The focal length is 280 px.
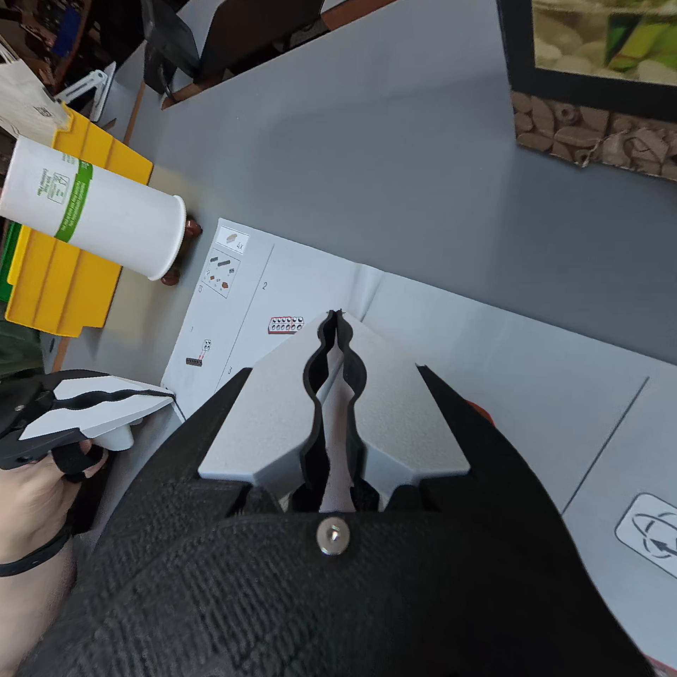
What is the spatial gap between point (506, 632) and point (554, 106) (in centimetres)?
13.1

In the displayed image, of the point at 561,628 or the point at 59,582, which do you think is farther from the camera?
the point at 59,582

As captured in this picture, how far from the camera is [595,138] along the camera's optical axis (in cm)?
8.8

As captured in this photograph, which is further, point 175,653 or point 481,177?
point 481,177

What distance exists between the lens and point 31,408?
23.8 centimetres

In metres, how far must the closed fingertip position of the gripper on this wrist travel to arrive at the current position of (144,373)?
0.278

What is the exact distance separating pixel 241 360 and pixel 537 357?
0.583 ft

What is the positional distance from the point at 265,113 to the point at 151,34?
0.748ft

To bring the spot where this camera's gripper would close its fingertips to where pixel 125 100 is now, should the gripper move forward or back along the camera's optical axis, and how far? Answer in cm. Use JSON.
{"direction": "forward", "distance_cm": 47.6}

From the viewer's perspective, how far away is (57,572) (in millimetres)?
307

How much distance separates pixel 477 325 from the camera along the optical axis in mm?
114

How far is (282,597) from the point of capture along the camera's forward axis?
4.3 centimetres

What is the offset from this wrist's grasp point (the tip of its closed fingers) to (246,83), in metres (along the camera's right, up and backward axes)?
(-0.088, 0.235, -0.124)

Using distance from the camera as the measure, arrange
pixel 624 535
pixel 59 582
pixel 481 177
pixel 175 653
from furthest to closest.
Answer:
pixel 59 582 > pixel 481 177 > pixel 624 535 > pixel 175 653

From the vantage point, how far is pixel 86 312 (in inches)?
16.30

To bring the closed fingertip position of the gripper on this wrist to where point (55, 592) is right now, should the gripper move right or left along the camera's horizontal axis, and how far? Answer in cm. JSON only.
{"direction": "left", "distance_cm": 30.6}

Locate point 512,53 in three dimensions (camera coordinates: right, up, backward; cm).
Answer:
(5.1, 8.4, -8.4)

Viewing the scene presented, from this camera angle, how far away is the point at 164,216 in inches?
10.37

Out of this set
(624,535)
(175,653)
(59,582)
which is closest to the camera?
(175,653)

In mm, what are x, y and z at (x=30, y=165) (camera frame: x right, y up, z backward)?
(-219, 123, -202)

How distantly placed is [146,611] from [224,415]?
4.1 centimetres

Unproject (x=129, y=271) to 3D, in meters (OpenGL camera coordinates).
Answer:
(-0.303, 0.097, -0.412)

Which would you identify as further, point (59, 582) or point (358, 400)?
point (59, 582)

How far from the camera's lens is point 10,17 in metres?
2.770

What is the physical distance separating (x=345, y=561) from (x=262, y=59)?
0.405 m

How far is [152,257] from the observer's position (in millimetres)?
269

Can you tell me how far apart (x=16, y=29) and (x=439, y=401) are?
6699mm
